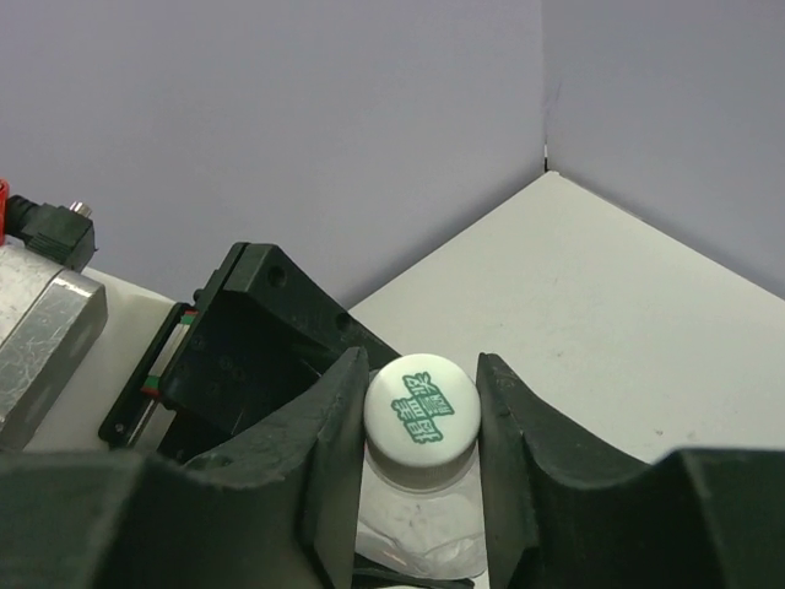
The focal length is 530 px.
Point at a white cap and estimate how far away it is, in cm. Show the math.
Position in the image: (423, 398)
Edge pixels: (421, 354), (421, 491)
Apparent size = 491 - 354 = 137 px
Actual size ≈ 3.2 cm
Distance = focal length × actual size / apparent size = 530 × 3.2 / 137 = 12.4 cm
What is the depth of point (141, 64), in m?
0.502
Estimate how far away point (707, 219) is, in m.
0.769
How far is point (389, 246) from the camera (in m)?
0.853
